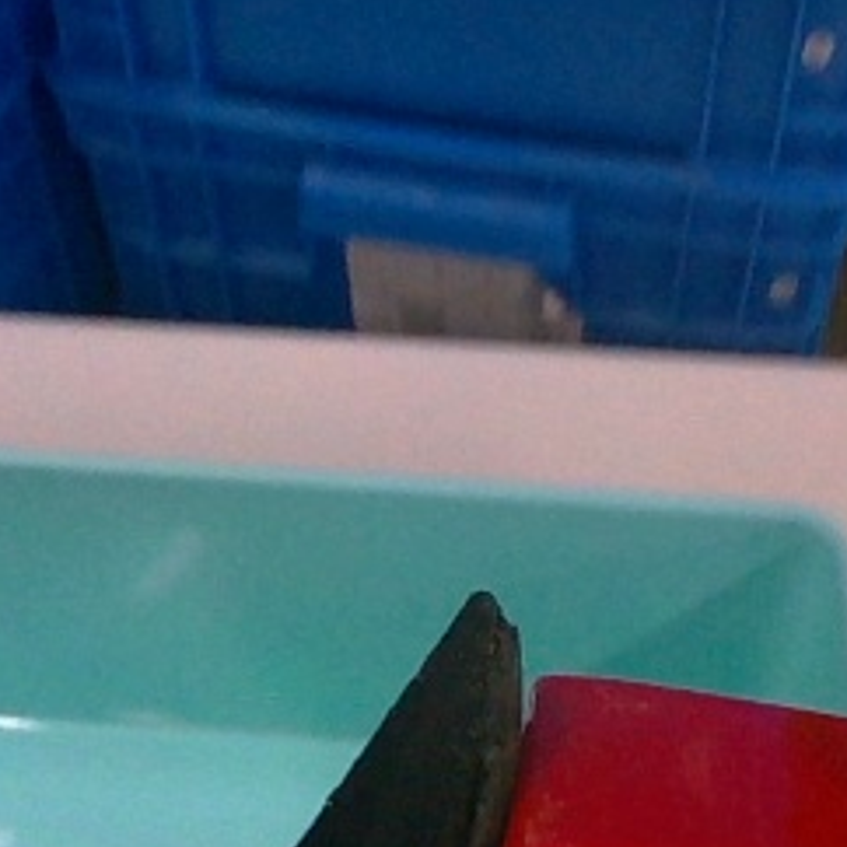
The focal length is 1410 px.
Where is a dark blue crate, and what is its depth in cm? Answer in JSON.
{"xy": [239, 208], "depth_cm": 55.6}
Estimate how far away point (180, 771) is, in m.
0.371
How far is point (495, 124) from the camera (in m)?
0.520
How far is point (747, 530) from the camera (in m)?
0.320
